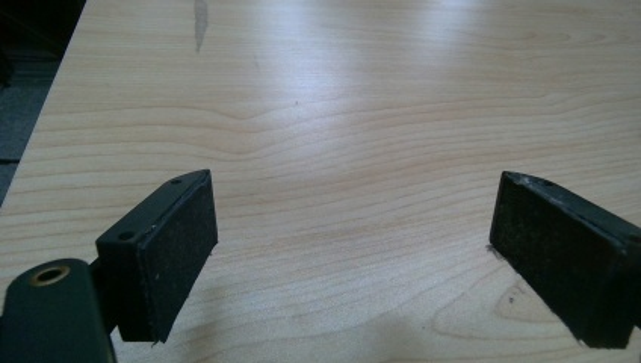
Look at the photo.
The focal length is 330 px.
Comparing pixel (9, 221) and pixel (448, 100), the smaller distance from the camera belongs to pixel (9, 221).
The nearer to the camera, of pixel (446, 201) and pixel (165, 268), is pixel (165, 268).
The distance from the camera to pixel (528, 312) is 126mm.
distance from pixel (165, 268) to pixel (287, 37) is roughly 204mm
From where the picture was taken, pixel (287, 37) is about 233mm away.
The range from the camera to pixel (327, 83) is 203mm.
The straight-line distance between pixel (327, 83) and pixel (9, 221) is 162mm.
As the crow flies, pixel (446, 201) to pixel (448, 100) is 87mm.
